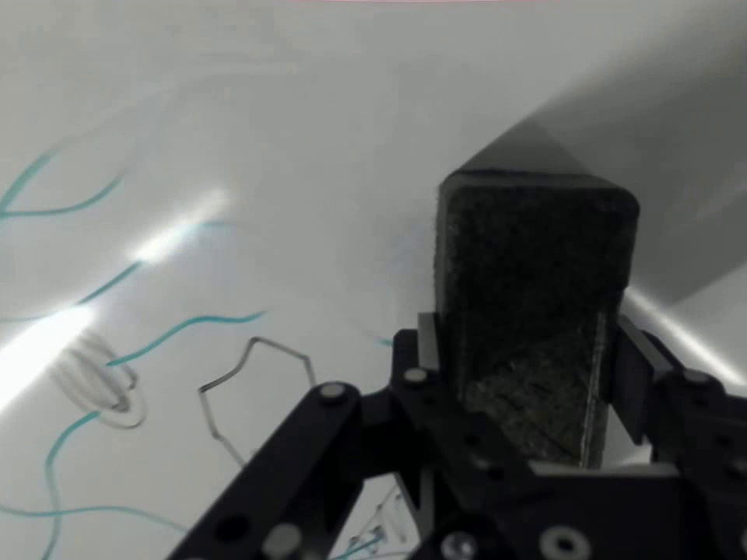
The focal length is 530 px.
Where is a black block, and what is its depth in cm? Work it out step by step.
Position in the image: (536, 268)
Endpoints: (437, 299), (614, 324)
Size in pixels = sqrt((614 - 437)^2 + (324 - 299)^2) = 179 px
Actual size ≈ 4.8 cm
Depth = focal length * actual size / size in pixels = 530 * 4.8 / 179 = 14.2 cm
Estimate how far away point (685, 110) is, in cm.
15.1
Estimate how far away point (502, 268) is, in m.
0.137
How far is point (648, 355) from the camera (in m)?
0.134
